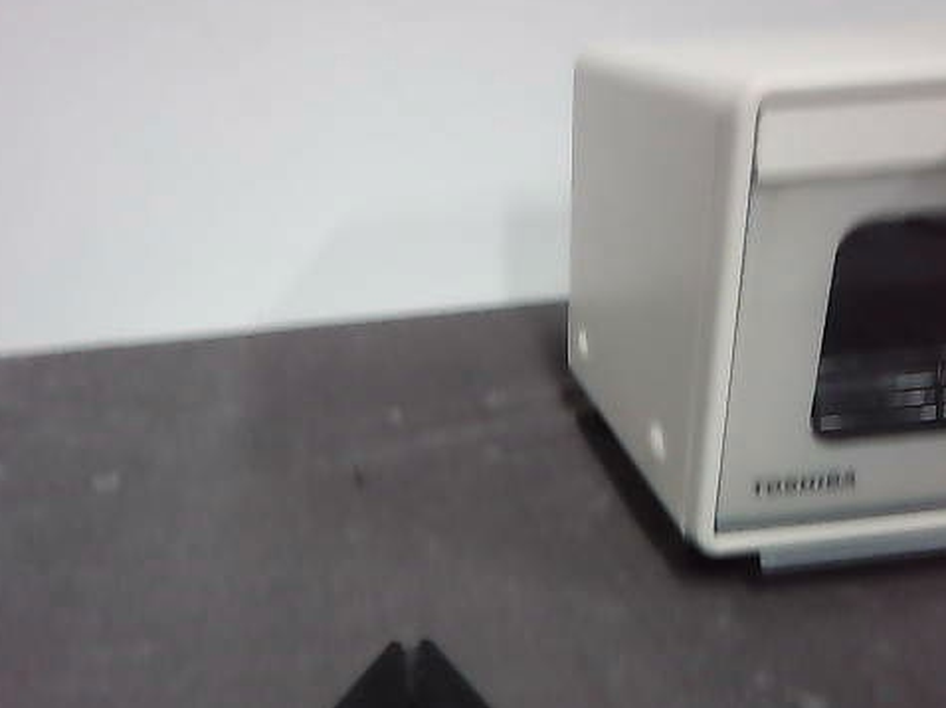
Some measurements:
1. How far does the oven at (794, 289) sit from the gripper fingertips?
9.7 in.
